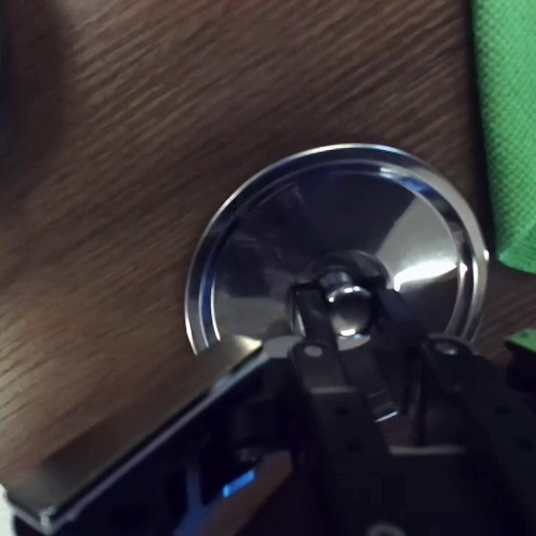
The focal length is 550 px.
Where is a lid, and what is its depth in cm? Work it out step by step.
Pixel: (350, 205)
Endpoints: (196, 251), (482, 238)
Span in pixels = sqrt((482 - 196)**2 + (251 - 238)**2) = 286 px
True span ~ 8.7 cm
Depth = focal length * true span / span in pixels = 550 * 8.7 / 286 = 16.7 cm
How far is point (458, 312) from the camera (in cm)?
17.6
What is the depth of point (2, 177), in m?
0.156
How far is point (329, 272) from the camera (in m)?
0.165
